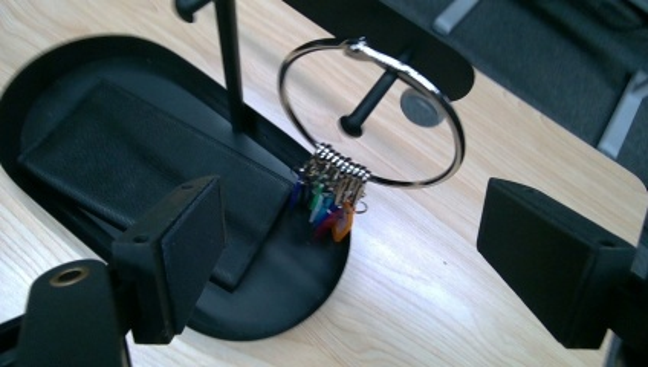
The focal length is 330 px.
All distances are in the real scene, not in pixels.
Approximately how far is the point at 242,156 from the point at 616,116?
5.248ft

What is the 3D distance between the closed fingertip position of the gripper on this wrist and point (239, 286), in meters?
0.175

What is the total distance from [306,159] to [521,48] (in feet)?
4.772

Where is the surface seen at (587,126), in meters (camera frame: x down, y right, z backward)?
(-0.220, 1.018, -1.270)

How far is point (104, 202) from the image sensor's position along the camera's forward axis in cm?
24.0

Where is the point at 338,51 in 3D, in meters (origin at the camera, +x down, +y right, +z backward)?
(-0.139, 0.016, -0.349)

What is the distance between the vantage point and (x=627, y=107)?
1.319m

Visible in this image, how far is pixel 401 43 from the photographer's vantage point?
0.121 m

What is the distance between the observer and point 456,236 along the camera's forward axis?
300 mm

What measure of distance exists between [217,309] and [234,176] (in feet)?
0.333

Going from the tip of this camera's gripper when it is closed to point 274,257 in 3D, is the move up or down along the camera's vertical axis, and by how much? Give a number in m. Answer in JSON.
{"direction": "down", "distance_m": 0.053}

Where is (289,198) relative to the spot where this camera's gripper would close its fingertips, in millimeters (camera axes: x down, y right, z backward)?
(5, -36, -158)

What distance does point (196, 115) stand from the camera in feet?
0.968

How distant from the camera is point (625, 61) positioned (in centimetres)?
142.6

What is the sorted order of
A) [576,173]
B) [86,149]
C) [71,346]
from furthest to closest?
[576,173], [86,149], [71,346]

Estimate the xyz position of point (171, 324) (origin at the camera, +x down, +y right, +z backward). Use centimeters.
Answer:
(2.9, -3.1, -6.7)

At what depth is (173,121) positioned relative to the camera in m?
0.273

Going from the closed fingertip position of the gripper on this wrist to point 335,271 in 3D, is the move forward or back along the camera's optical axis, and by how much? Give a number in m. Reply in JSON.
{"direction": "forward", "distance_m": 0.152}

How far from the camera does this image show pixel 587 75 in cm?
136.2

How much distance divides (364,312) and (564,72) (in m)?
1.541

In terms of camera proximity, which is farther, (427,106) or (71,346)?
(427,106)

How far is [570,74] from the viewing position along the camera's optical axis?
1347 mm

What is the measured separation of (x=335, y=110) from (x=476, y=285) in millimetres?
203

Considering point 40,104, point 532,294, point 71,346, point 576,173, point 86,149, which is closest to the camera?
point 71,346

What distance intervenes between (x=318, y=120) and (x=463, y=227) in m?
0.168

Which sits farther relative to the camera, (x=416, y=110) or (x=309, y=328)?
(x=416, y=110)

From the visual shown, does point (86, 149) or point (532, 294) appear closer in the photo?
point (532, 294)
